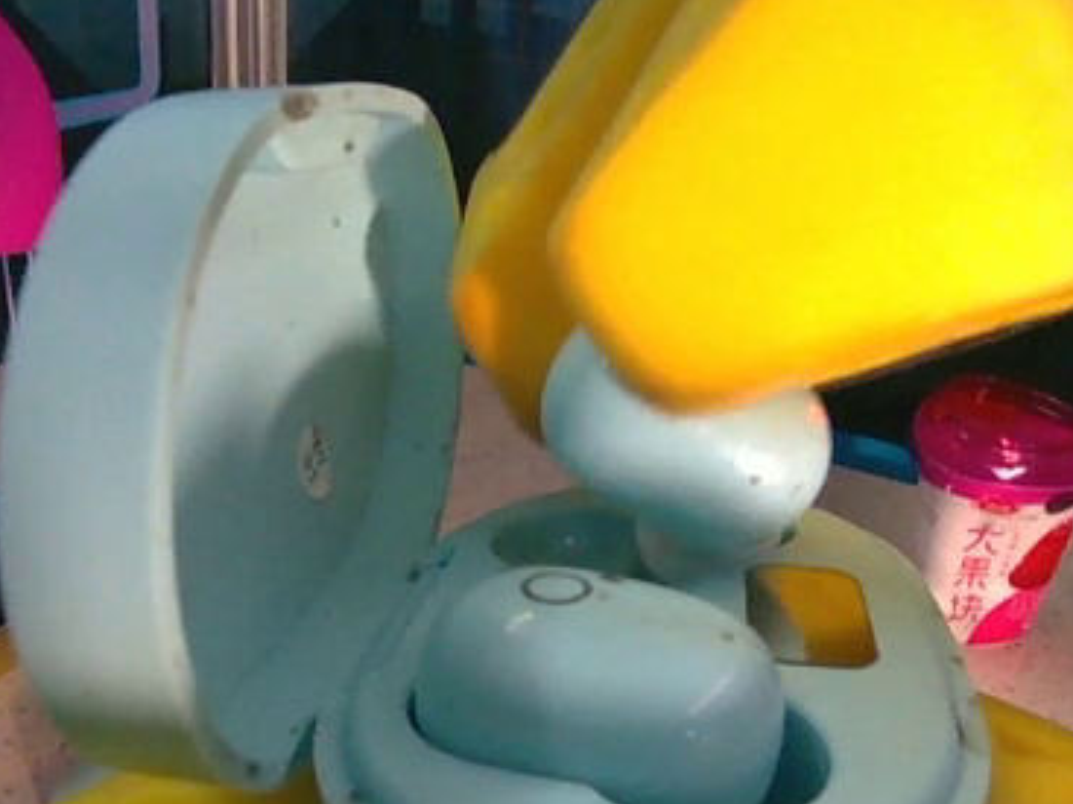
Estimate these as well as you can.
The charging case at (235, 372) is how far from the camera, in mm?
roughly 68 mm
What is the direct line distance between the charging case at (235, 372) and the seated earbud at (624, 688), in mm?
roughly 30 mm
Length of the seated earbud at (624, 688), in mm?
roughly 20 mm
